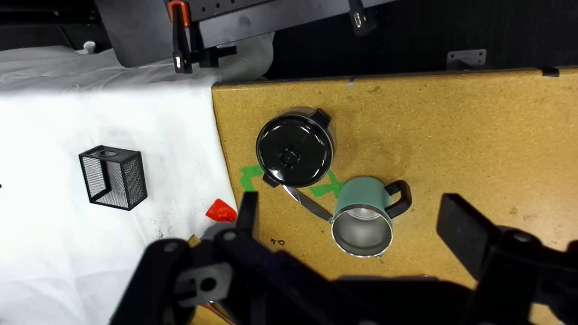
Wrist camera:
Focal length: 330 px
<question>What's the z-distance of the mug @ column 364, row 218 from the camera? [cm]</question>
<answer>55.9 centimetres from the camera.</answer>
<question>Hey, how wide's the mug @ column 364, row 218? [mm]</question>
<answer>About 85 millimetres across.</answer>
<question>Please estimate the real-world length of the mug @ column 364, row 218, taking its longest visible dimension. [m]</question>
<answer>Around 0.128 metres, longest side.</answer>
